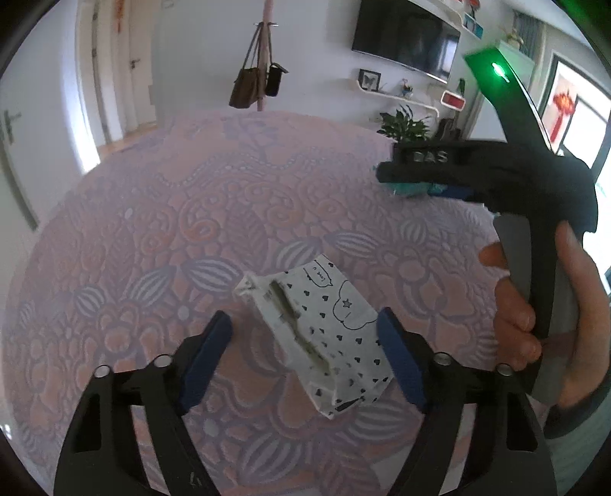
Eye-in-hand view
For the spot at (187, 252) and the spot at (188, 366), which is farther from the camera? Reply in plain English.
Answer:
It's the spot at (187, 252).
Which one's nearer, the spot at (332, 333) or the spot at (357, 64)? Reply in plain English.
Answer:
The spot at (332, 333) is closer to the camera.
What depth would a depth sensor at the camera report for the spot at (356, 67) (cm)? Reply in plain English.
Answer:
Roughly 132.4 cm from the viewpoint.
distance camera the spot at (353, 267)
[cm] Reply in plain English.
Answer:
15.5 cm or so.
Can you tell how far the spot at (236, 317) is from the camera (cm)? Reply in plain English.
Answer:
Its depth is about 12.5 cm.
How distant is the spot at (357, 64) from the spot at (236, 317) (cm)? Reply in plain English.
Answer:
Around 191.1 cm.
